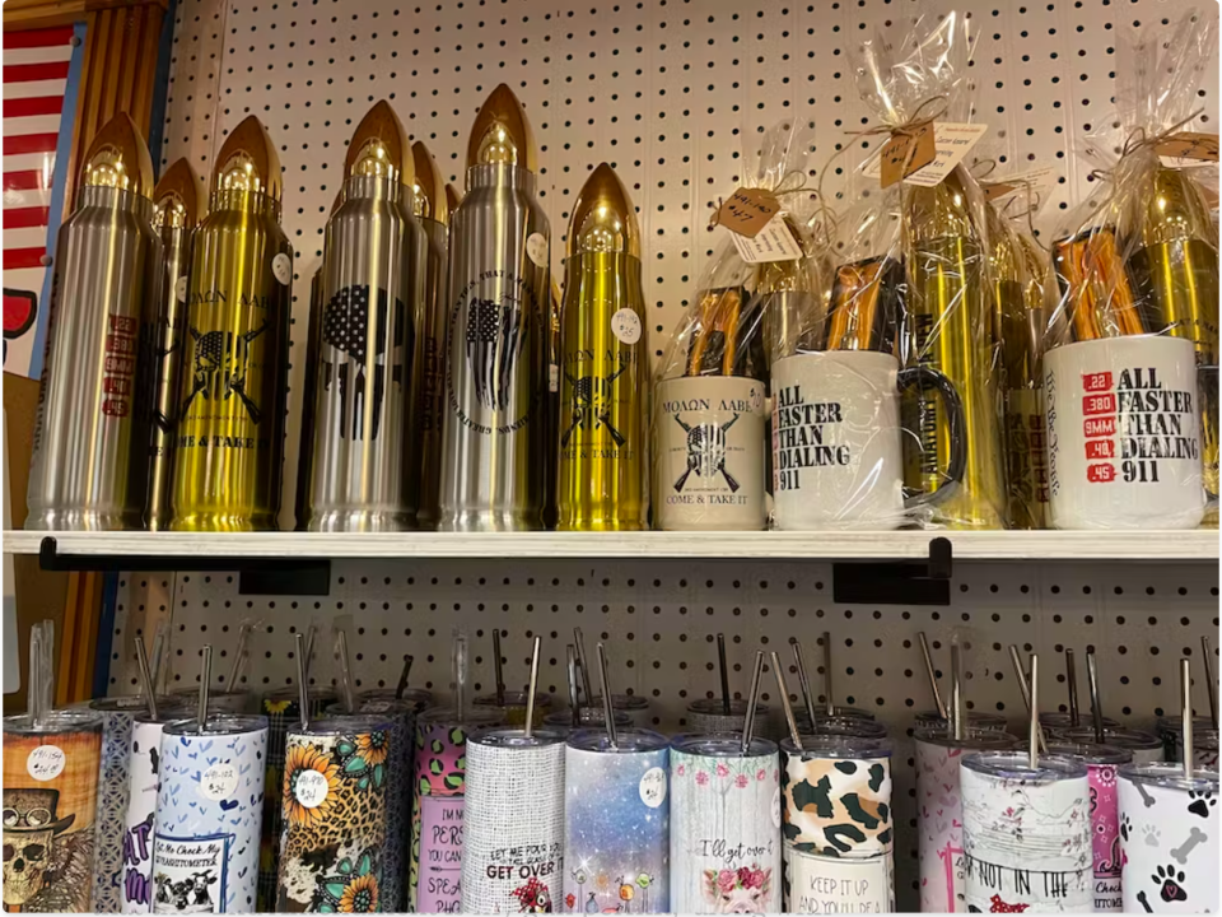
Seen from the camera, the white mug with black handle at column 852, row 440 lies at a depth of 63 cm.
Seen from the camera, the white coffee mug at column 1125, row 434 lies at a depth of 59 cm.
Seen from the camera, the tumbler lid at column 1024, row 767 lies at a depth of 60 cm.
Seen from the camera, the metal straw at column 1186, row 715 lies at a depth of 59 cm.
